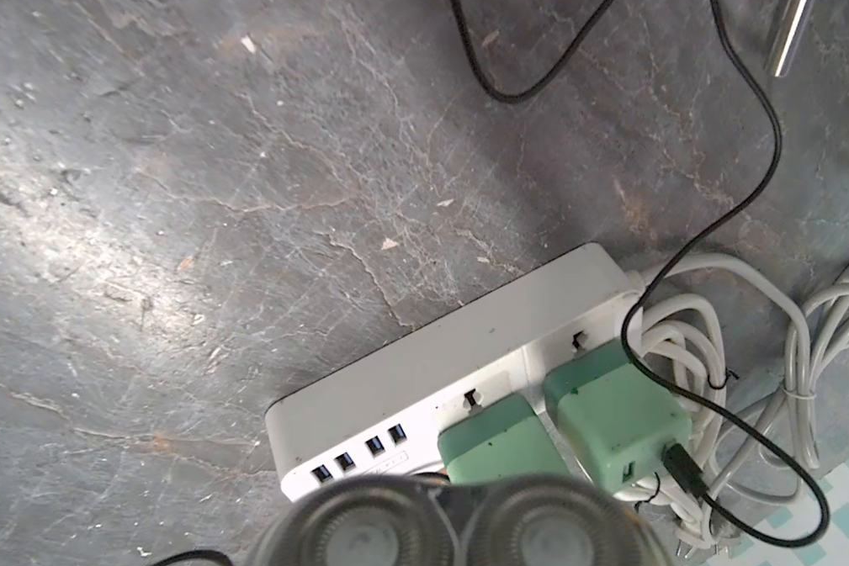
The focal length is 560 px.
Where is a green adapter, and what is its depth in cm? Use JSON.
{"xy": [615, 416], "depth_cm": 21.6}
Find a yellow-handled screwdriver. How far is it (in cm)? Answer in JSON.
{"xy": [795, 13], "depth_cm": 21.0}
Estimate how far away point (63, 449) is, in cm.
19.3
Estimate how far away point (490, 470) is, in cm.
21.3
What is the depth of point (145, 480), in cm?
21.7
